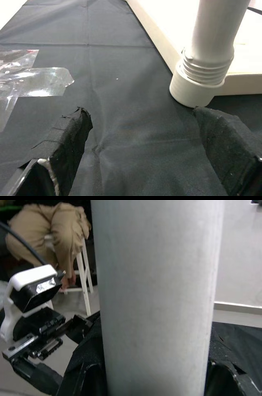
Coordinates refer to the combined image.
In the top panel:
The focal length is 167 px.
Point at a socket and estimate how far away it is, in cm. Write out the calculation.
Position in the image: (201, 81)
Endpoints: (189, 42), (233, 58)
Size in the image = √((233 - 189)² + (58 - 42)²) = 47 px
True size ≈ 4.0 cm
Depth = focal length · true size / size in the image = 167 · 4.0 / 47 = 14.2 cm
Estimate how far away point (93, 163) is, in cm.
12.5
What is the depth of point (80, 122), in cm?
8.3
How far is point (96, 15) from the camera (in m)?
0.360
